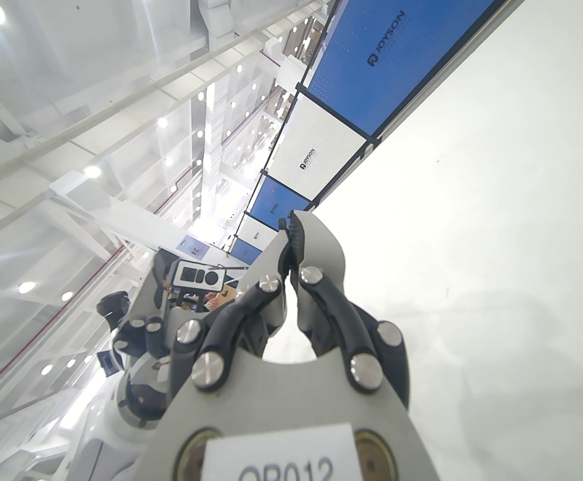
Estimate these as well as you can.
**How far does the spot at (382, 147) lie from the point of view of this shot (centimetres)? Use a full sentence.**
Looking through the camera, the spot at (382, 147) is about 45.9 centimetres away.

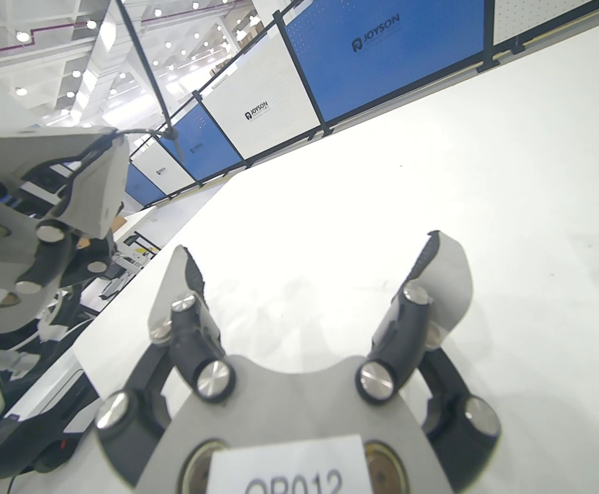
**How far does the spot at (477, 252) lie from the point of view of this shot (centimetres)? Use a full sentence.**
Looking through the camera, the spot at (477, 252) is about 15.7 centimetres away.

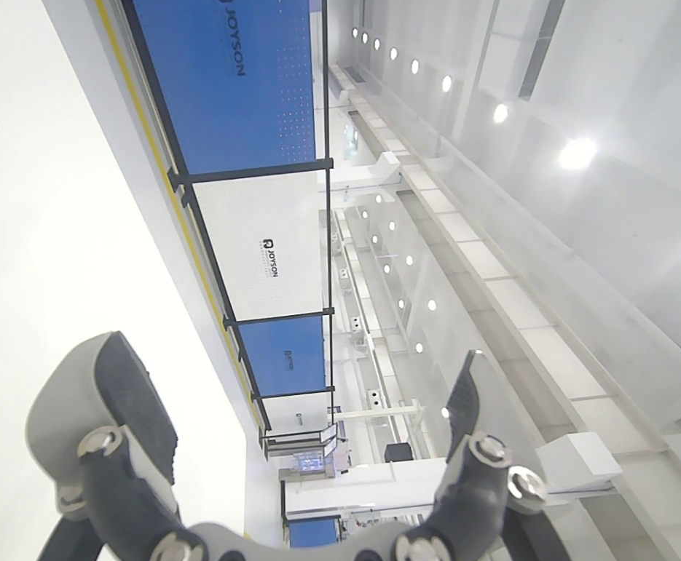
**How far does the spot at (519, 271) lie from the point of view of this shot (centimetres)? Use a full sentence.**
Looking through the camera, the spot at (519, 271) is about 421.3 centimetres away.

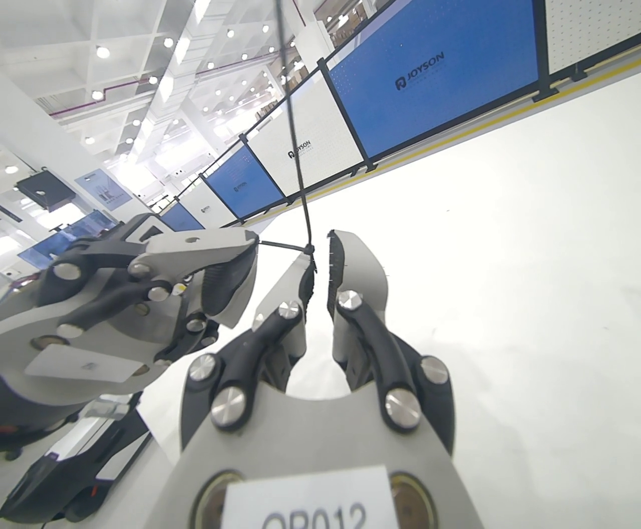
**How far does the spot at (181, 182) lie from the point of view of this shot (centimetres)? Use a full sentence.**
Looking through the camera, the spot at (181, 182) is about 650.4 centimetres away.

